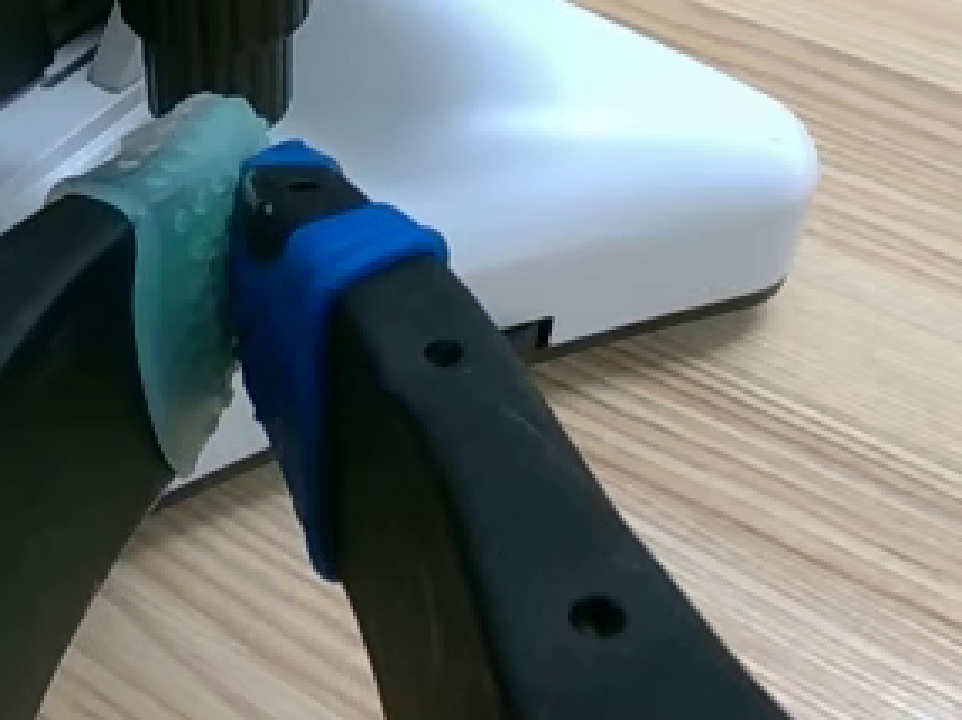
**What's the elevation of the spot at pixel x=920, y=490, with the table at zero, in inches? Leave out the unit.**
0.0

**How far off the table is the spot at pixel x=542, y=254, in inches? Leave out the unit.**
1.5

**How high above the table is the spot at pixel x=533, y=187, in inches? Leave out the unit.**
1.9

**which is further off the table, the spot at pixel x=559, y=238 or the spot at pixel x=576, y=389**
spot at pixel x=559, y=238

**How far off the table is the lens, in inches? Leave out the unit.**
8.2

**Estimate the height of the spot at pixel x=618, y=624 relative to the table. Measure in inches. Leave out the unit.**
5.7

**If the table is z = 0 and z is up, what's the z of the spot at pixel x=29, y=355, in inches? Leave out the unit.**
5.4

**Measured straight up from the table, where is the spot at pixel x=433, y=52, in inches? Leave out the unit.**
2.3

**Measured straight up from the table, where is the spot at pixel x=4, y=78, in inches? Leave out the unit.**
3.1

